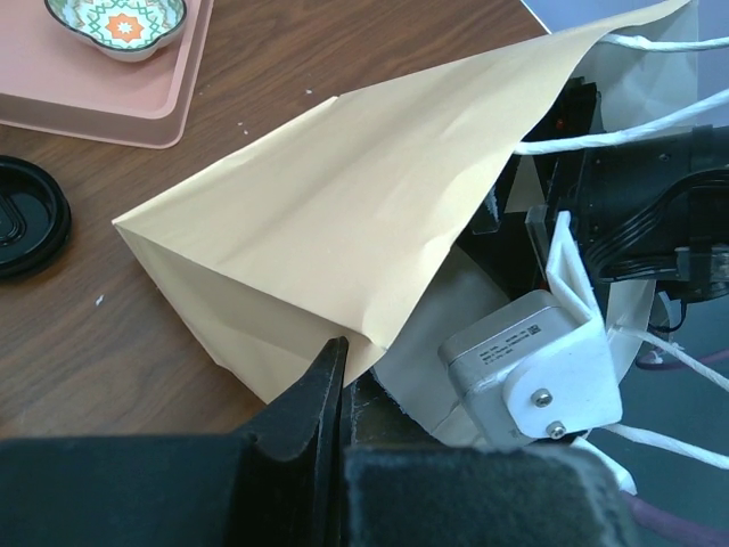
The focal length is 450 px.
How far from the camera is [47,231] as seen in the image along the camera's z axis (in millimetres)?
306

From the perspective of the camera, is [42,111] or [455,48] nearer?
[42,111]

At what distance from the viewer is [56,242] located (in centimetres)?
31.1

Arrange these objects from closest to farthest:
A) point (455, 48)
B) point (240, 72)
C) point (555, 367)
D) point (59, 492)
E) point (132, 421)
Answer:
point (59, 492)
point (555, 367)
point (132, 421)
point (240, 72)
point (455, 48)

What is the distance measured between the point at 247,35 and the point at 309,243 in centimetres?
38.8

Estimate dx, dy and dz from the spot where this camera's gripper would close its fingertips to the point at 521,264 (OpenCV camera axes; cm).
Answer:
(8.6, -3.1, 8.3)

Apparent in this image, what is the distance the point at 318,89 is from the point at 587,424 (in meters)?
0.419

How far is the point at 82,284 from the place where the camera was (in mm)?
334

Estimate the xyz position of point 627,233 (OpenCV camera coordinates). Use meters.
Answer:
(0.095, -0.016, 0.164)

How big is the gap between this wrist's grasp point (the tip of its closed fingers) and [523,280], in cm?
11.6

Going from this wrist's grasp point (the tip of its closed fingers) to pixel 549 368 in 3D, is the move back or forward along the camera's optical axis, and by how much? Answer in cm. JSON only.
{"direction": "back", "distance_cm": 2.6}

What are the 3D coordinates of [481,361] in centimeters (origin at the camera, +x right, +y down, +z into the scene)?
(3.2, 2.5, 13.0)

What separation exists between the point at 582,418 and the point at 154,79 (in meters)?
0.416

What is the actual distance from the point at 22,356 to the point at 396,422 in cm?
33.9

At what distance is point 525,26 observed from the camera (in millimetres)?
604

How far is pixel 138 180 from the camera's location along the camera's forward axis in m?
0.369

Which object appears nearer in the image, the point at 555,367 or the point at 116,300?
the point at 555,367

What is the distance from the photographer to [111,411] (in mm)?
317

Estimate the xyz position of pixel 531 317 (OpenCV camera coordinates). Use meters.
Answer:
(0.048, 0.012, 0.132)

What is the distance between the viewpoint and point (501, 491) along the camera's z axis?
0.032 metres

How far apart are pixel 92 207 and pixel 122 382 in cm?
14.1

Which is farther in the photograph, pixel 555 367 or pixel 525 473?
pixel 555 367

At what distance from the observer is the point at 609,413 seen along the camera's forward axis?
13.5 centimetres

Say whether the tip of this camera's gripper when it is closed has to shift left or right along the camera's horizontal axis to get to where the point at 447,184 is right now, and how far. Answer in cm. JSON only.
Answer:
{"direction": "right", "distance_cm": 3.2}

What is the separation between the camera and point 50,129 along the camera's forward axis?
356 mm

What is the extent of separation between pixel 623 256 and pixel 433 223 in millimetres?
89

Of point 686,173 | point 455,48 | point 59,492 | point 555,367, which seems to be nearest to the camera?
point 59,492
